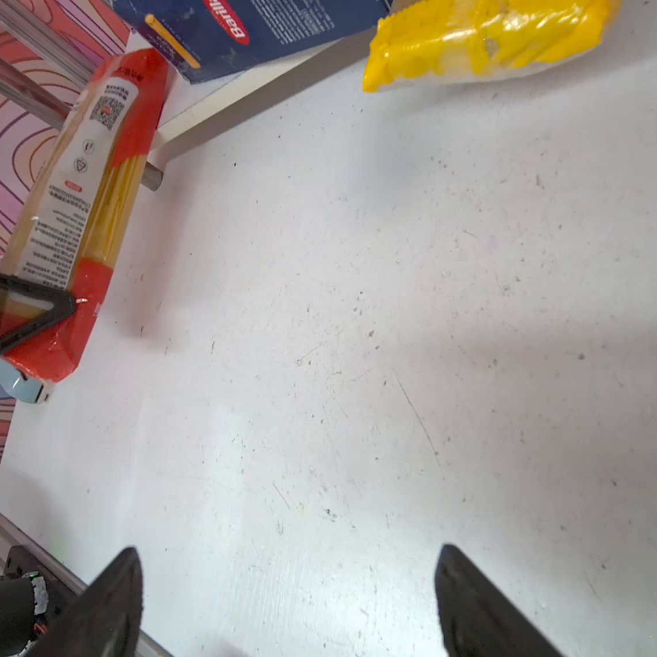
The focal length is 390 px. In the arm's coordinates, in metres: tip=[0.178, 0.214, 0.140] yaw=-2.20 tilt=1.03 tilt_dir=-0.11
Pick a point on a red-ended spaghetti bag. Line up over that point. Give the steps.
Red-ended spaghetti bag: at (85, 198)
Where the gripper would land: (448, 534)
Gap right in the picture ~ -0.214 m
Gap up in the picture ~ 0.233 m
Picture right, in the arm's axes = (cos(yaw), sin(yaw)) = (cos(-2.20), sin(-2.20)) = (-0.589, -0.808)
Picture up, in the arm's axes = (-sin(yaw), cos(yaw)) = (0.808, -0.589)
Move = gap right * picture right + gap up * picture up = -0.214 * (-0.589, -0.808) + 0.233 * (0.808, -0.589) = (0.314, 0.036) m
Target = tip + move = (0.178, 0.214) + (0.314, 0.036) = (0.492, 0.250) m
Distance to move = sqrt(0.314**2 + 0.036**2) = 0.316 m
Lined up to begin with (within 0.02 m)? 0.316 >= 0.02, so no
